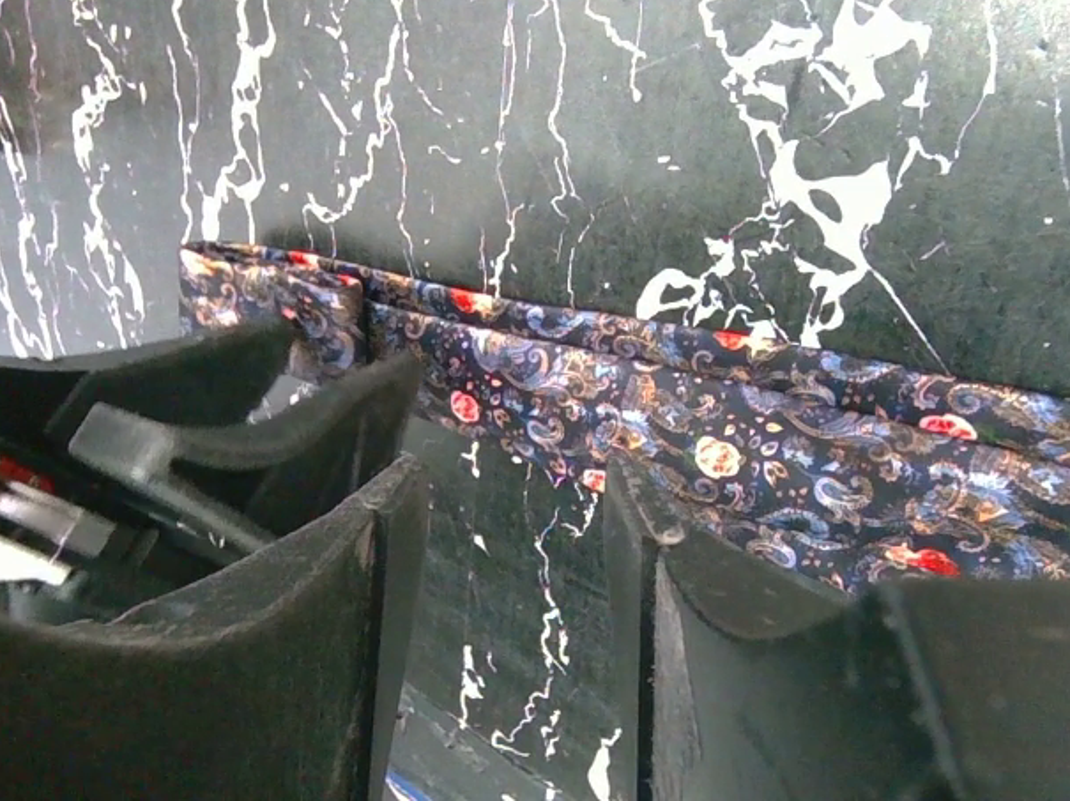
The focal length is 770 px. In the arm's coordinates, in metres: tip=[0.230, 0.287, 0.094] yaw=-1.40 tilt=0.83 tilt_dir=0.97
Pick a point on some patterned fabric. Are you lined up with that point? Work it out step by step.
Patterned fabric: pixel (876, 469)
Going straight down, the gripper lands at: (683, 381)
Error right in the picture: about 0.051 m
Error up in the picture: about -0.010 m
Picture right, in the arm's axes = (cos(yaw), sin(yaw)) = (cos(-1.40), sin(-1.40)) = (0.170, -0.985)
Picture up, in the arm's axes = (-sin(yaw), cos(yaw)) = (0.985, 0.170)
Move = error right * picture right + error up * picture up = 0.051 * (0.170, -0.985) + (-0.010) * (0.985, 0.170) = (-0.001, -0.052) m
Goal = tip + move = (0.230, 0.287) + (-0.001, -0.052) = (0.229, 0.235) m
Distance to move = sqrt((-0.001)^2 + (-0.052)^2) = 0.052 m
Lined up (within 0.02 m)? 0.052 >= 0.02, so no
